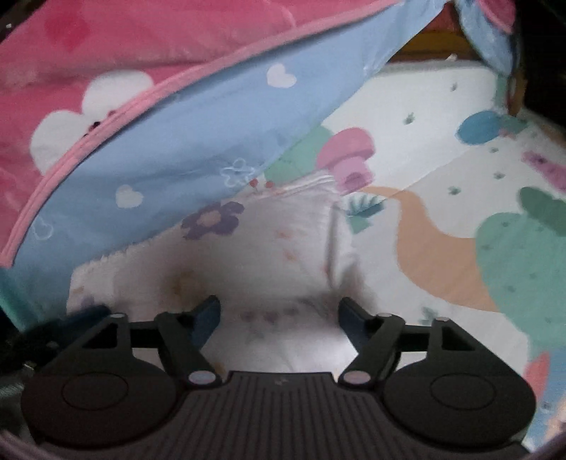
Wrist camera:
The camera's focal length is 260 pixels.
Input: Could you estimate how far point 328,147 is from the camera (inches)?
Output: It's 15.2 in away.
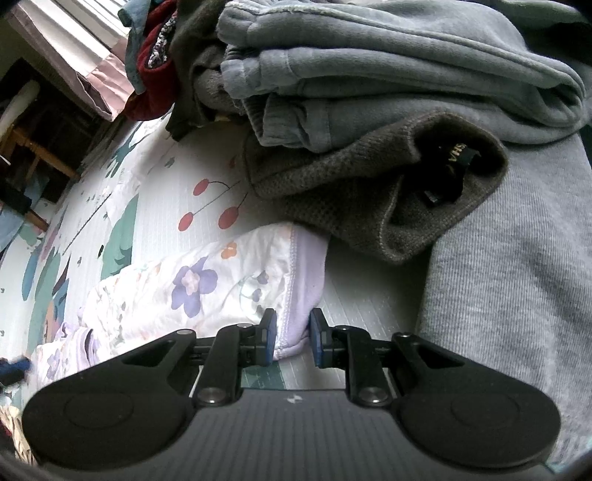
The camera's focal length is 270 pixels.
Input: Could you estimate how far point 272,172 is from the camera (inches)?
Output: It's 7.5 in away.
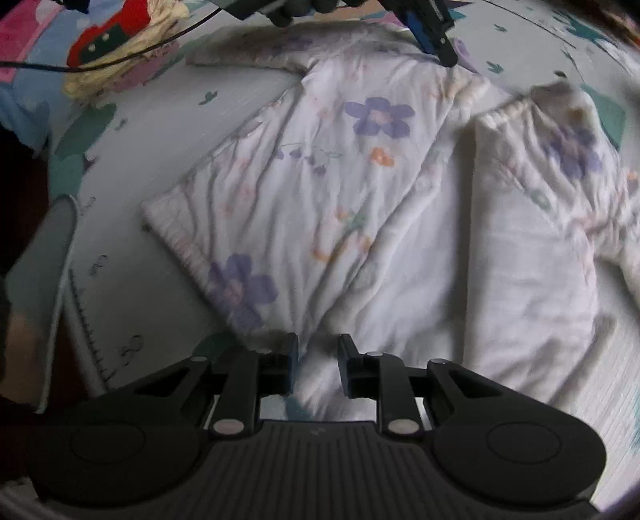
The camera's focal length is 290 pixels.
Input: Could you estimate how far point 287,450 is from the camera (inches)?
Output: It's 1.9 in away.
